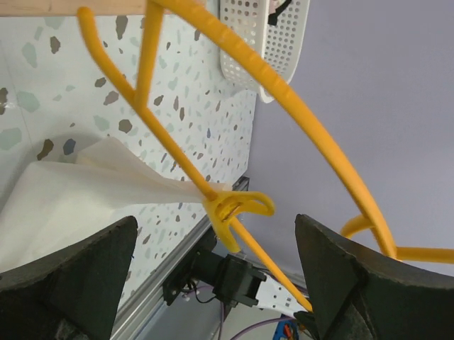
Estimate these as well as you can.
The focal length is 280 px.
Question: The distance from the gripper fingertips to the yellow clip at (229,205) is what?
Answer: The distance from the fingertips to the yellow clip at (229,205) is 1.7cm.

